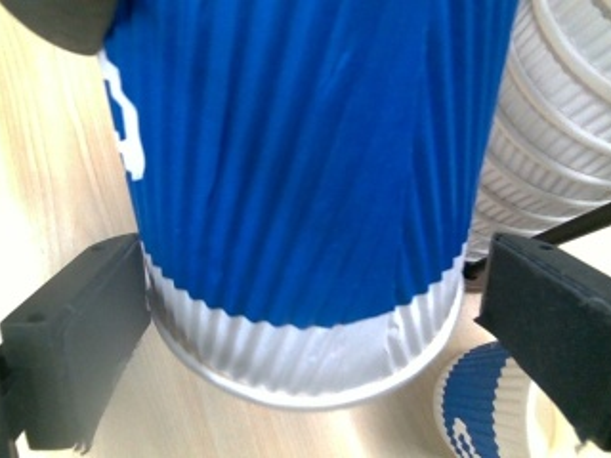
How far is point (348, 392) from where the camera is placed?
0.262 feet

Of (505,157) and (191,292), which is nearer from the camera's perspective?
(191,292)

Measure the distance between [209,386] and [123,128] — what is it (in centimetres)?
16.4

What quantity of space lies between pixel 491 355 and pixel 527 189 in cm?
6.6

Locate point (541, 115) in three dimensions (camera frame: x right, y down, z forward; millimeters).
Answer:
(68, -33, 125)

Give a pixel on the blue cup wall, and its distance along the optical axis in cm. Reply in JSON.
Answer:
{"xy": [302, 161], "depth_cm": 5.4}

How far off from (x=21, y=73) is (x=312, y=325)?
266 millimetres

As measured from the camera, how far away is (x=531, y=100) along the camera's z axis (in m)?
0.124

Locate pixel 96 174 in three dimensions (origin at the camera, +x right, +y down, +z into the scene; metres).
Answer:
(-0.117, -0.030, 0.223)

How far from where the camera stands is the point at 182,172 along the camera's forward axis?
0.059m

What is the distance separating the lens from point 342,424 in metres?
0.198

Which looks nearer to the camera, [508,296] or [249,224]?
[249,224]

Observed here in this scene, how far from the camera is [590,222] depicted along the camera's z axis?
13.5cm

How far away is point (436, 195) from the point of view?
0.203ft

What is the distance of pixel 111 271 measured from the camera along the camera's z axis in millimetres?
73

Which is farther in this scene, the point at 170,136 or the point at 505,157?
the point at 505,157

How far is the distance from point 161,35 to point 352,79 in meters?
0.023

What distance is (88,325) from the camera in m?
0.065
